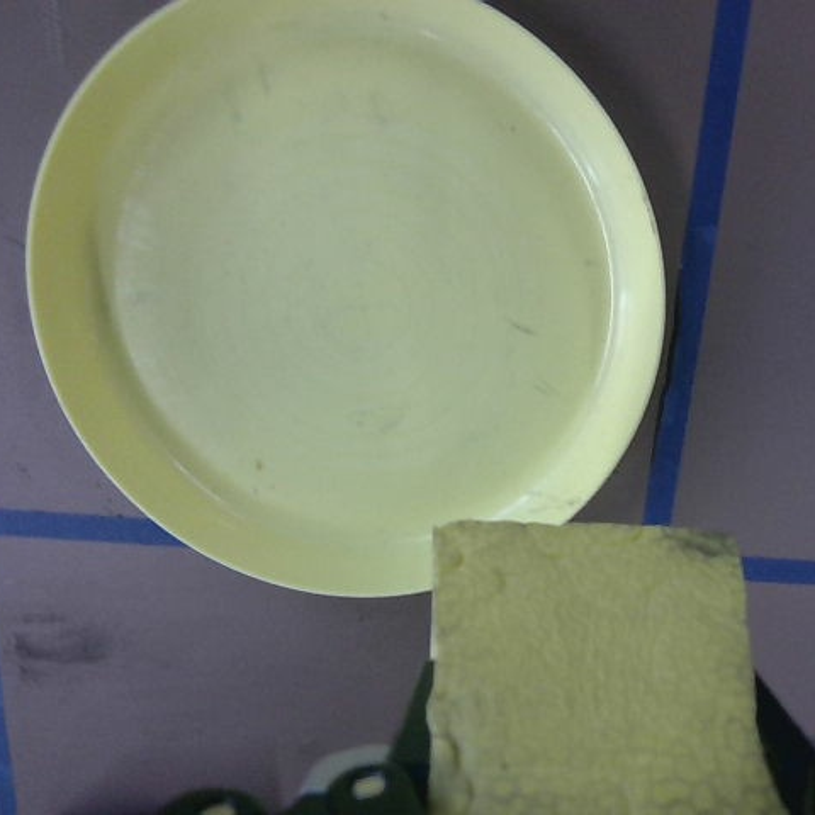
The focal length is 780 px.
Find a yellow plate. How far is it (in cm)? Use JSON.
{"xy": [347, 270], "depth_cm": 24.3}
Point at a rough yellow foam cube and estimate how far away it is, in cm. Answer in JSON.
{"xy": [593, 683], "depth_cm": 12.9}
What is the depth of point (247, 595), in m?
0.278
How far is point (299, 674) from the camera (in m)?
0.290
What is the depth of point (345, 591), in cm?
25.5
